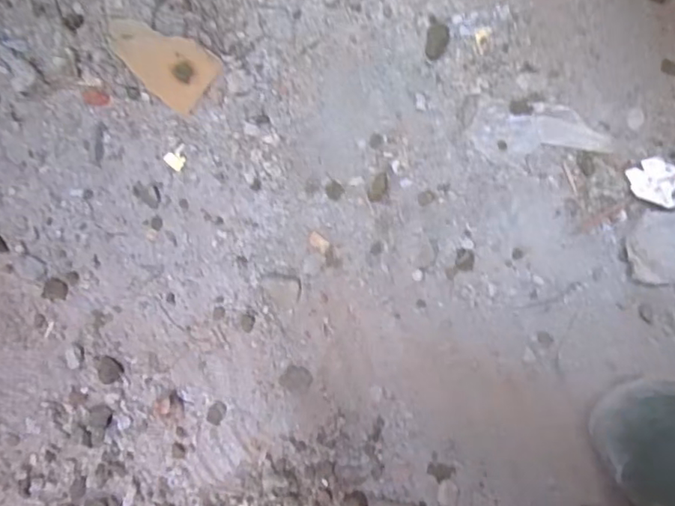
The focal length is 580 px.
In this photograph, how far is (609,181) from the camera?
1.468 feet

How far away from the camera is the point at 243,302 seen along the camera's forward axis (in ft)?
1.70

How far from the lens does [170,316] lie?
1.733 feet

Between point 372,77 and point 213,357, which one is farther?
point 213,357

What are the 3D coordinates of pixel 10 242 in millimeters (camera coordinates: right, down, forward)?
(-297, -10, 531)

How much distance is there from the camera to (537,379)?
0.47 m

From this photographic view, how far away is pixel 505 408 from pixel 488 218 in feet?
0.53

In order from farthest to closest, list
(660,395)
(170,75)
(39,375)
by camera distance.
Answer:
1. (39,375)
2. (170,75)
3. (660,395)

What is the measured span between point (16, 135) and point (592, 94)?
496 mm

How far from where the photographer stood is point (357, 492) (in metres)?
0.51

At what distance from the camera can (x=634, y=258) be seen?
43.9cm

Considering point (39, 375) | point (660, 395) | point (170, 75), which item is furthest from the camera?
point (39, 375)

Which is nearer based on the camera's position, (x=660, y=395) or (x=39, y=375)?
(x=660, y=395)

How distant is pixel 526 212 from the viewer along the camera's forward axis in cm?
46.4

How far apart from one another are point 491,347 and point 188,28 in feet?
1.22

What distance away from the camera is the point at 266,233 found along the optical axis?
1.658 ft

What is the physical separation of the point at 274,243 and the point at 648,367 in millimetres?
322

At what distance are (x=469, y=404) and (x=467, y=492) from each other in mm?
75

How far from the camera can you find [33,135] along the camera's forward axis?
0.52 metres

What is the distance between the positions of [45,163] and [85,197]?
48 millimetres

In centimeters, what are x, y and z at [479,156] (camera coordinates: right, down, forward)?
(11.6, -7.9, 46.9)

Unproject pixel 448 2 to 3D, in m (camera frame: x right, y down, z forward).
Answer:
(0.091, -0.204, 0.465)

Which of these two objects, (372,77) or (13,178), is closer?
(372,77)
